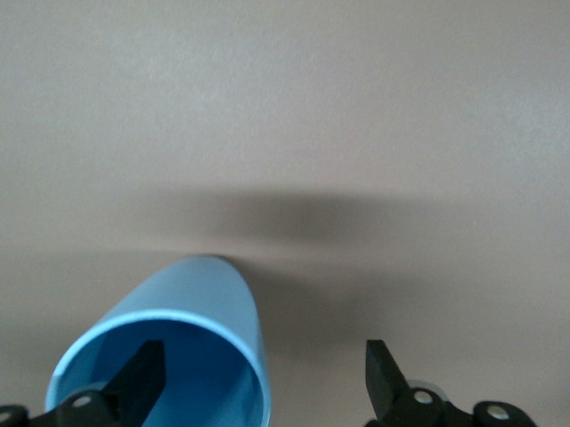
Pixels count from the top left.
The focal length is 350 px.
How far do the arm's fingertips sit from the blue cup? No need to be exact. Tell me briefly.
The gap between the jaw tips and the blue cup is about 2 in.
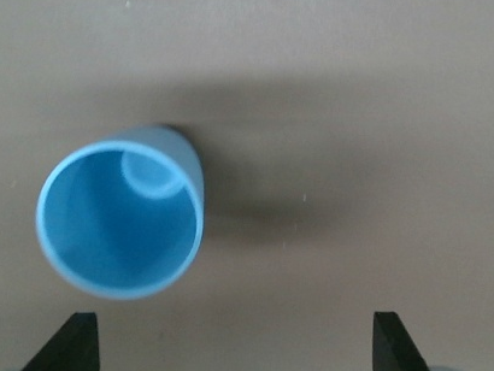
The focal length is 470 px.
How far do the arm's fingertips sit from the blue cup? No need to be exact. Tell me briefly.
The gap between the jaw tips and the blue cup is about 7 in.
